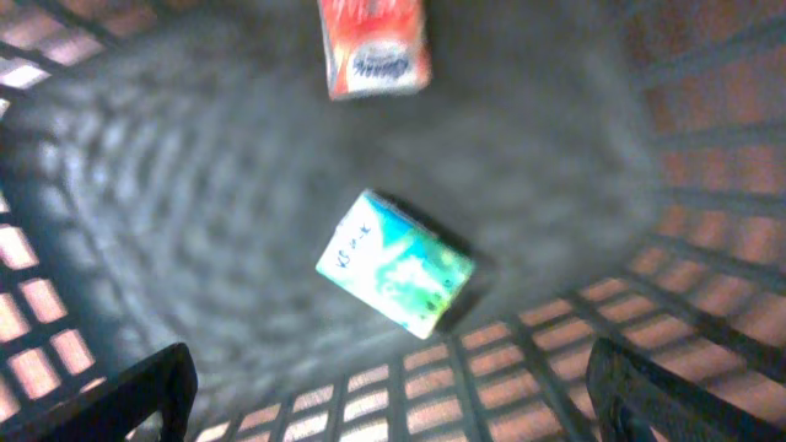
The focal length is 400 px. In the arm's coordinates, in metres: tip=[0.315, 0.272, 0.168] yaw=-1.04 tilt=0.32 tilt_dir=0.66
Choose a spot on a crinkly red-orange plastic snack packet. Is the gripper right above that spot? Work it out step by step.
Crinkly red-orange plastic snack packet: pixel (372, 28)
Where the gripper would land: (402, 255)
Error right in the picture ≈ -0.015 m
Error up in the picture ≈ 0.112 m
Picture right, in the arm's axes = (cos(yaw), sin(yaw)) = (cos(-1.04), sin(-1.04)) = (0.506, -0.862)
Picture up, in the arm's axes = (-sin(yaw), cos(yaw)) = (0.862, 0.506)
Move = error right × picture right + error up × picture up = -0.015 × (0.506, -0.862) + 0.112 × (0.862, 0.506) = (0.089, 0.070) m
Target = tip + move = (0.315, 0.272) + (0.089, 0.070) = (0.404, 0.342) m
Distance to move = √(0.089² + 0.070²) = 0.113 m
Lined up (within 0.02 m)? 0.113 ≥ 0.02, so no
